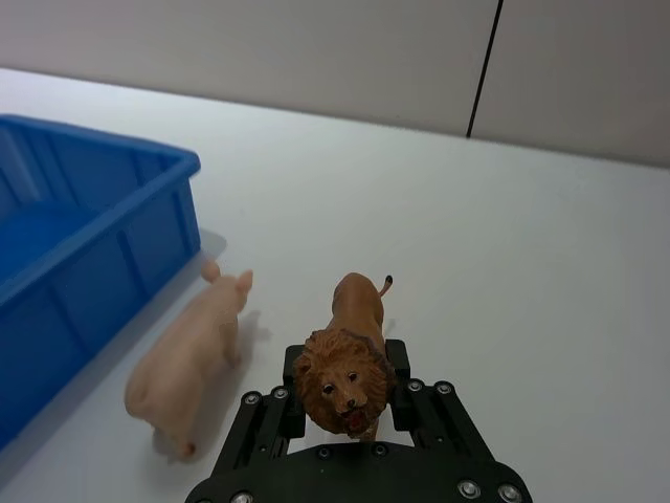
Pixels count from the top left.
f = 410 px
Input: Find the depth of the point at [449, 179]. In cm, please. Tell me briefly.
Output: The point at [449, 179] lies at roughly 39.5 cm from the camera.
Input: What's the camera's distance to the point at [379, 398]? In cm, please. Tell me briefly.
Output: In camera coordinates, the point at [379, 398] has a depth of 13.5 cm.
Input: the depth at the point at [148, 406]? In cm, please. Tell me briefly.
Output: From where the picture was taken, the point at [148, 406] is about 15.8 cm away.
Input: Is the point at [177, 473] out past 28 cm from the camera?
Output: no
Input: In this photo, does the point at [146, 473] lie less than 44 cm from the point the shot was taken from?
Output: yes
